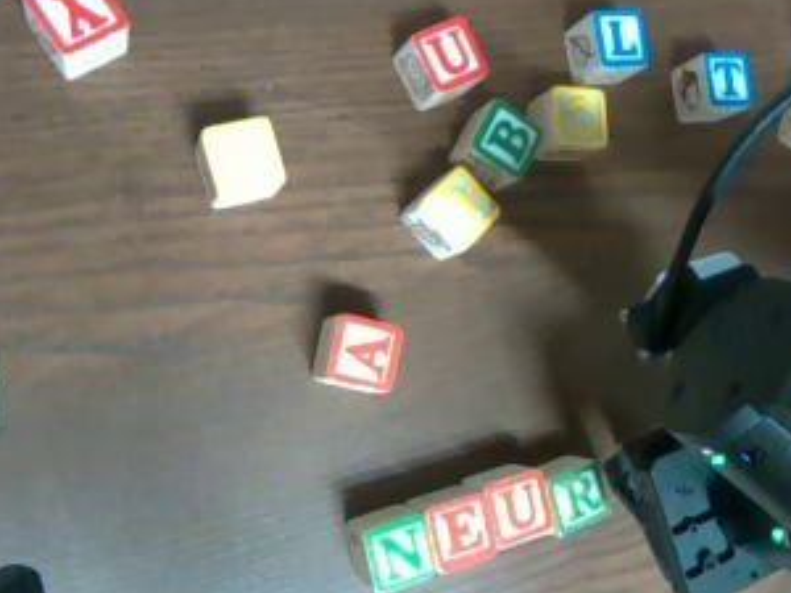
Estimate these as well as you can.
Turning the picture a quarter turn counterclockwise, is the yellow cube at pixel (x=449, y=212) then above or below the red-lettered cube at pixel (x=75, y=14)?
Above
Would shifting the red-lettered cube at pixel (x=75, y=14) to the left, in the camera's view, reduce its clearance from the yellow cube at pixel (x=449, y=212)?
No
